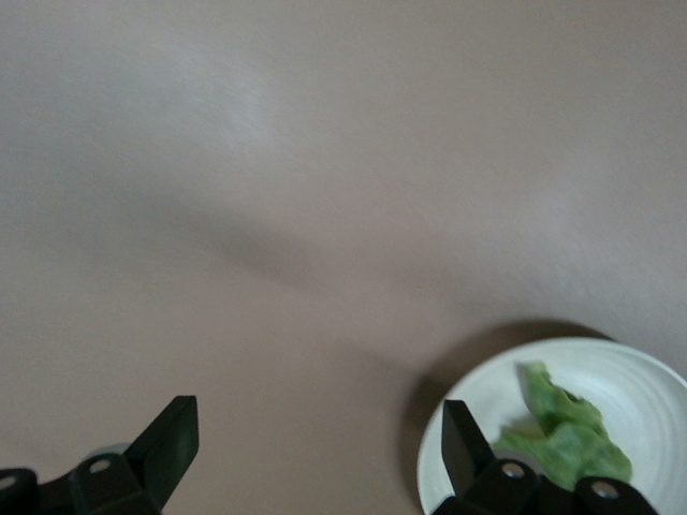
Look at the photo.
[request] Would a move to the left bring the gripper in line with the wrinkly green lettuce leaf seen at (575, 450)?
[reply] no
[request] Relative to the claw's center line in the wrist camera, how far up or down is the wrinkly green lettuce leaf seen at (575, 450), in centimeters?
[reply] down by 7.4
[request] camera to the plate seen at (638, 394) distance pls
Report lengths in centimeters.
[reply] 27.8
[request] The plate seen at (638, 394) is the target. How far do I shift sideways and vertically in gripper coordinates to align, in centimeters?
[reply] right by 20.6, down by 3.7
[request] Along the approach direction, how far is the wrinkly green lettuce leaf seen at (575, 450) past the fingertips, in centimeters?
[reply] 10.8
